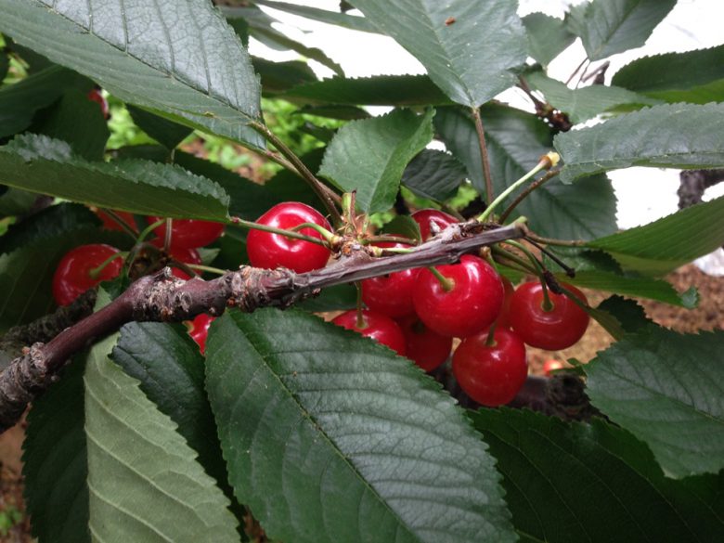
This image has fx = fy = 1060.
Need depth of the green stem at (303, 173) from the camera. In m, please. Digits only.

0.262

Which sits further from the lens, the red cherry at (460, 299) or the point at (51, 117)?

point at (51, 117)

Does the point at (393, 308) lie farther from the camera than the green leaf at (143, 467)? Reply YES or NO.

YES

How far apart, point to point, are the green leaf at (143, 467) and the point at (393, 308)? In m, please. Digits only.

0.085

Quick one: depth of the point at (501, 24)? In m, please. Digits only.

0.302

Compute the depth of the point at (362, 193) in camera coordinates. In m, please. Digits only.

0.272

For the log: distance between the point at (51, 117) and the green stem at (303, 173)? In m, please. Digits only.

0.102

